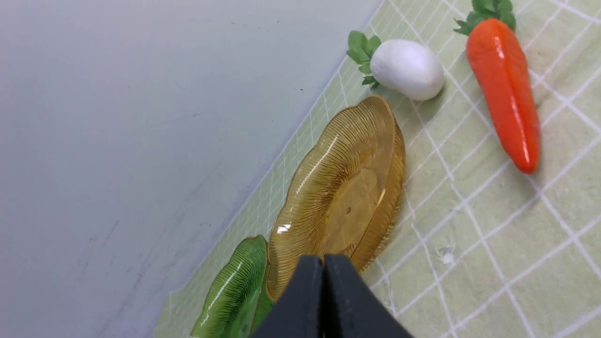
### Is the spot at 90,180 more remote from the camera than the spot at 513,163? Answer in JSON.
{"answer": true}

### How far into the scene is the spot at 335,197, counting from the camera? Use centimeters. Answer in JSON.
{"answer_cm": 53.1}

### what depth is the spot at 528,117 at
Use centimeters. Answer in JSON.
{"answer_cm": 28.0}

